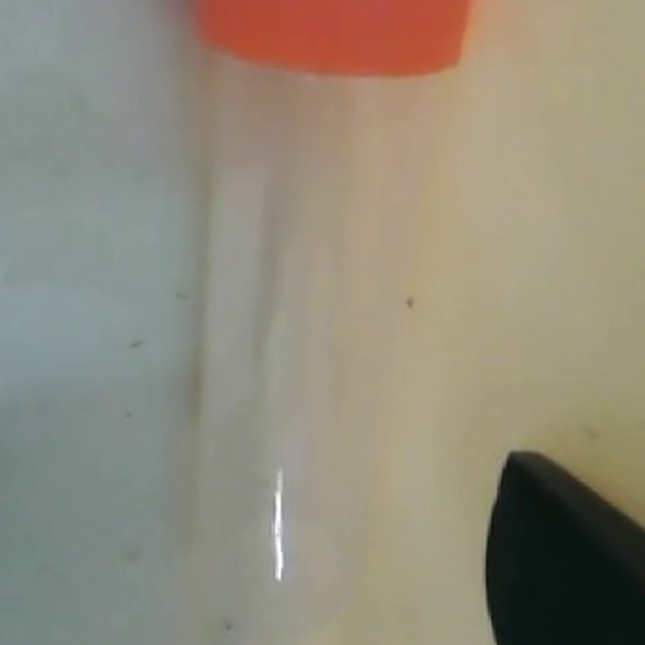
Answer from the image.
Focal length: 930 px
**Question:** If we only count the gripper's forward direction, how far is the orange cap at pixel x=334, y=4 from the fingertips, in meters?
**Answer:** 0.013 m

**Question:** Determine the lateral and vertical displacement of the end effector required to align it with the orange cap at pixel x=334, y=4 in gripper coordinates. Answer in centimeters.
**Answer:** right by 1.3 cm and up by 6.3 cm

